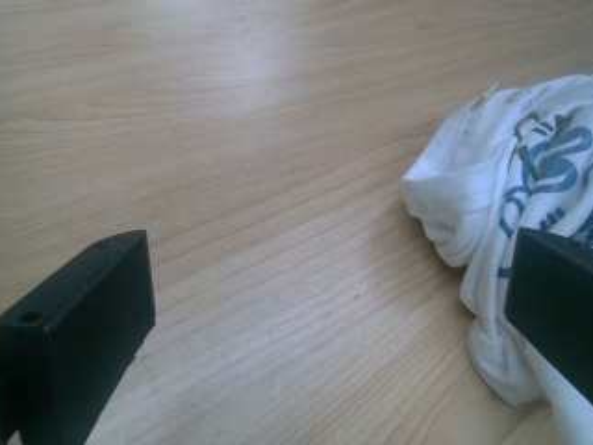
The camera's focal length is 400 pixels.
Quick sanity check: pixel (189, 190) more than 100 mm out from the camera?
Yes.
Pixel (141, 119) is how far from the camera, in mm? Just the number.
222
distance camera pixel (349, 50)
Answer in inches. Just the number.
11.6
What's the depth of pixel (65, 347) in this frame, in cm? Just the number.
6.1
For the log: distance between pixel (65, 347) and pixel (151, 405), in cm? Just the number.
9.9
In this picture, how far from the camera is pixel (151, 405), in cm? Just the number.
14.5
